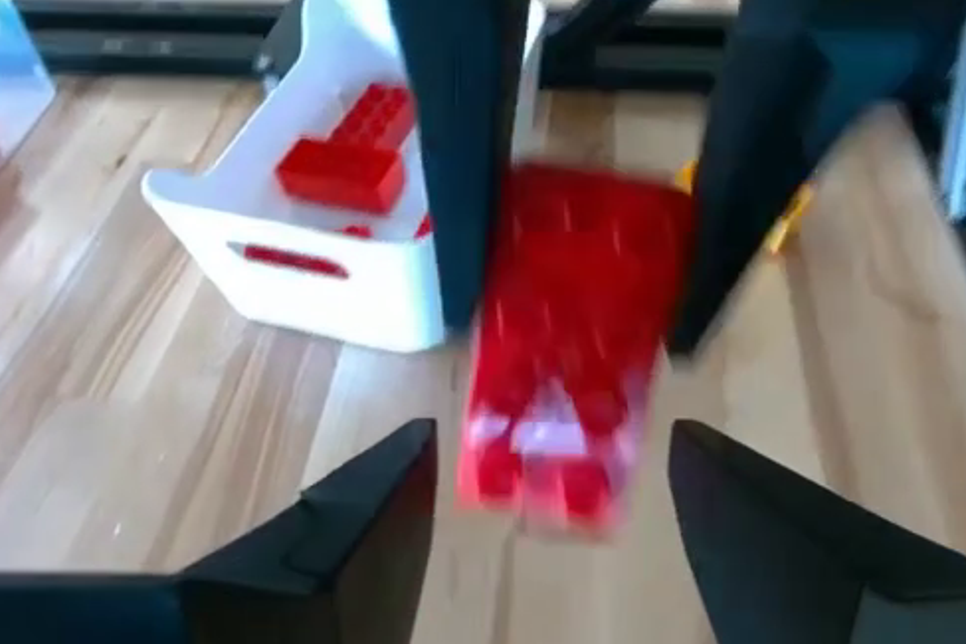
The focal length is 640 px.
Prompt: In this wrist-cam shot, is the red block located at [339, 175] on the left or the right side of the fingers?
Response: Left, I think.

Prompt: Along the gripper's forward direction, how far do the fingertips have left to the red block located at [339, 175] in metres?
Response: Something like 0.262m.

